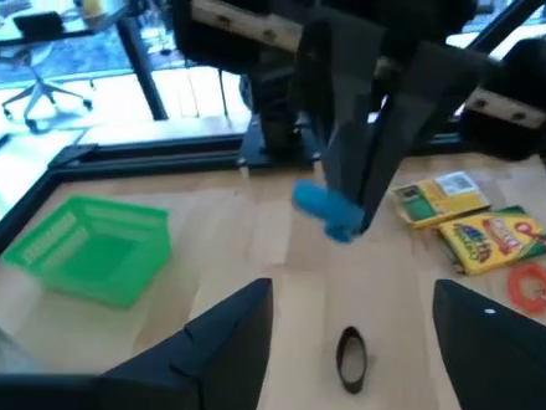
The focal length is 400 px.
The distance from the camera to the basket at 94,252 is 49.6 centimetres.
From the image, the width of the basket at 94,252 is estimated at 16.1 centimetres.
Between the orange coil at 536,305 and the basket at 94,252, the distance is 49.7 centimetres.
